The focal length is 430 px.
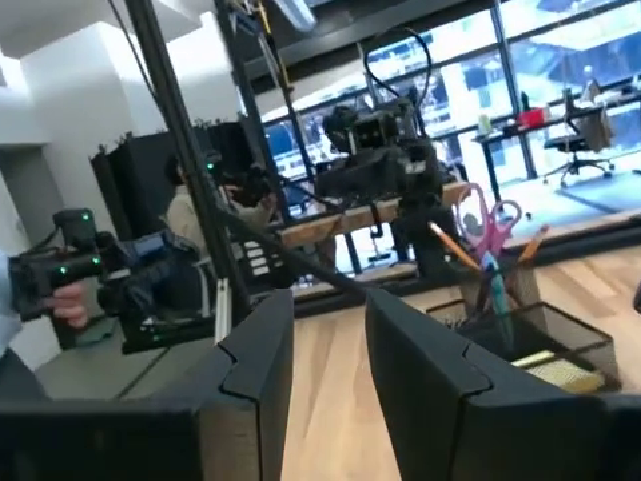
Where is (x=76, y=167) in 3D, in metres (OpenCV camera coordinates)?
(-2.522, -0.753, 4.335)

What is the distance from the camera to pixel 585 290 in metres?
0.589

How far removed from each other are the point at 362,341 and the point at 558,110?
177.91 inches

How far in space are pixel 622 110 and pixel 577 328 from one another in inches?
184.17

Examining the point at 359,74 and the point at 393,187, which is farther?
the point at 359,74

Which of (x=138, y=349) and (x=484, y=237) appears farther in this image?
(x=138, y=349)

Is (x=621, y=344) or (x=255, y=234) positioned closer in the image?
(x=621, y=344)

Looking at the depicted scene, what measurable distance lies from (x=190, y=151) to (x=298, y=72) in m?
4.275

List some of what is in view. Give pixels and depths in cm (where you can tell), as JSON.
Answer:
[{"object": "organizer", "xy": [528, 333], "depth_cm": 48.8}, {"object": "scissors", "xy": [485, 219]}]

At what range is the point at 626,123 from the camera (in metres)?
4.191

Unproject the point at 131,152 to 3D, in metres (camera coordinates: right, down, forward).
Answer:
(-1.663, -0.769, 3.720)

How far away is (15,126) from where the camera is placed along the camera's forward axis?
4.068 metres

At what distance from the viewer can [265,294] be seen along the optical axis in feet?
3.008

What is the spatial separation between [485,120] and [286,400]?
194.07 inches

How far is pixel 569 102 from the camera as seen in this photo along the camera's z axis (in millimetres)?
4266

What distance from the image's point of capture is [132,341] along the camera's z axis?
2.915ft

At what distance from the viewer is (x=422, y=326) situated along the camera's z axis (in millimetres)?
84

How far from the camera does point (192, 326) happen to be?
853mm
